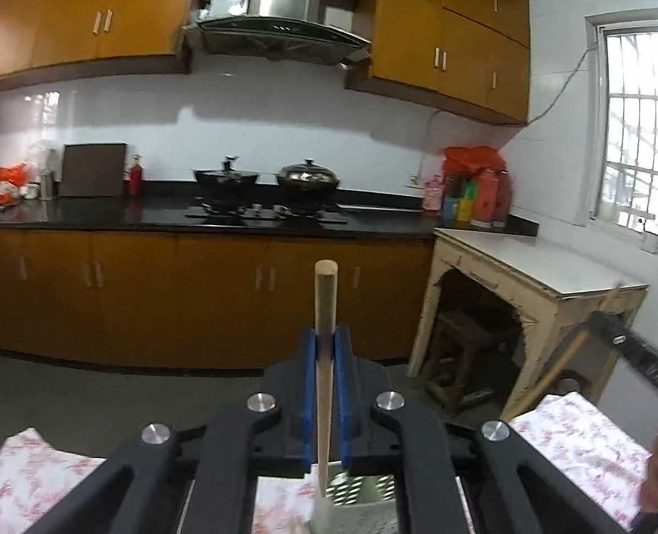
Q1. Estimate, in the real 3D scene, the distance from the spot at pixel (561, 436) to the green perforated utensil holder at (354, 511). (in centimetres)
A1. It's about 53.5 centimetres.

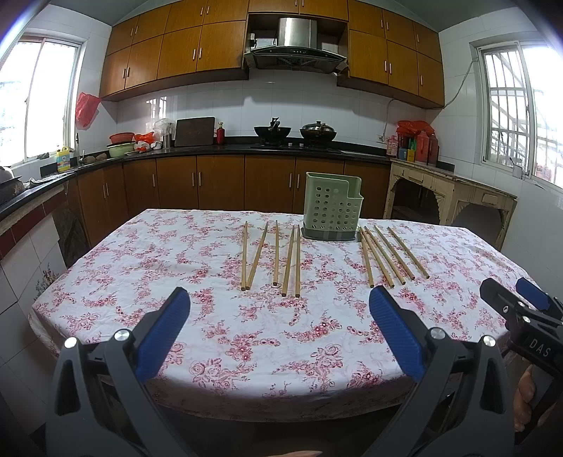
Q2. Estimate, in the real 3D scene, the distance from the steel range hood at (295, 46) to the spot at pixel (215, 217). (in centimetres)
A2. It's about 157.6 centimetres.

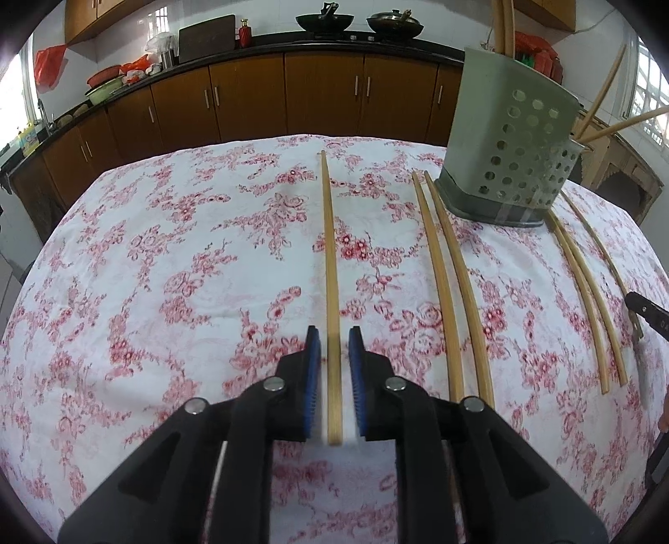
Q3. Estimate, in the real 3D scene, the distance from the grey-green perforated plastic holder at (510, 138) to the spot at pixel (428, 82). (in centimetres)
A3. It's about 122.9 centimetres.

